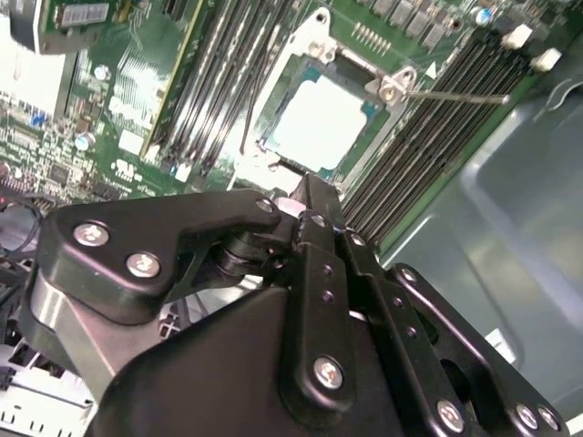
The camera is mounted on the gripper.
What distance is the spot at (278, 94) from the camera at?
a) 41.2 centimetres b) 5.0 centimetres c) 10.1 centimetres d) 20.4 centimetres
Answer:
d) 20.4 centimetres
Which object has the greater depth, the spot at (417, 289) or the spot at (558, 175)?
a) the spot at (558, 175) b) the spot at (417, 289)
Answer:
a) the spot at (558, 175)
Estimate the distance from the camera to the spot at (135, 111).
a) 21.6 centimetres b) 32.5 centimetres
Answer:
a) 21.6 centimetres
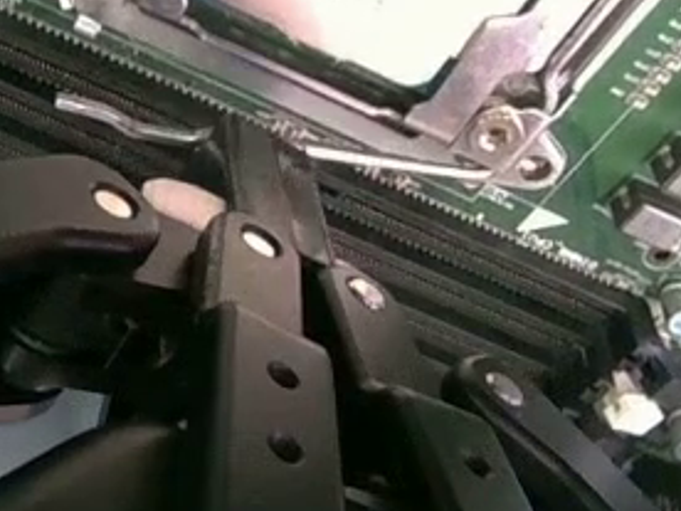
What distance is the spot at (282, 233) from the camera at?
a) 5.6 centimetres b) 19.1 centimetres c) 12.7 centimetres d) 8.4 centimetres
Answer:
c) 12.7 centimetres
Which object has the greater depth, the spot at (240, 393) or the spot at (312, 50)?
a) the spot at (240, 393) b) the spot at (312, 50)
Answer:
b) the spot at (312, 50)
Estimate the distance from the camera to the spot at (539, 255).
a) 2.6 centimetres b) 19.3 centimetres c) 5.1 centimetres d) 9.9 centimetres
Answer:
b) 19.3 centimetres
